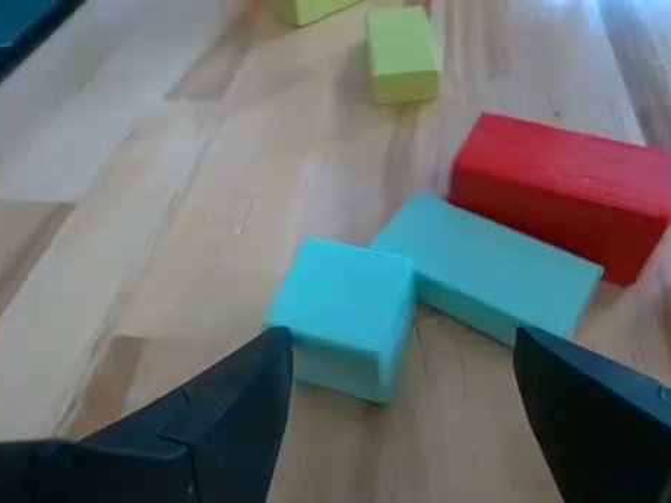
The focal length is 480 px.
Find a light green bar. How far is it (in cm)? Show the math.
Position in the image: (402, 44)
Opposite edges: (370, 57), (436, 52)
Size in the image = sqrt((436 - 370)^2 + (57 - 52)^2) = 66 px
Physical size: about 2.8 cm
Depth = focal length * physical size / size in the image = 480 * 2.8 / 66 = 20.4 cm
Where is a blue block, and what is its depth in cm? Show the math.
Position in the image: (344, 300)
Opposite edges: (321, 385), (359, 247)
Size in the image = sqrt((359 - 321)^2 + (385 - 247)^2) = 143 px
Physical size: about 3.7 cm
Depth = focal length * physical size / size in the image = 480 * 3.7 / 143 = 12.4 cm
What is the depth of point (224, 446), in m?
0.068
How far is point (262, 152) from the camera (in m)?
0.196
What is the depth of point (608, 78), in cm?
20.7
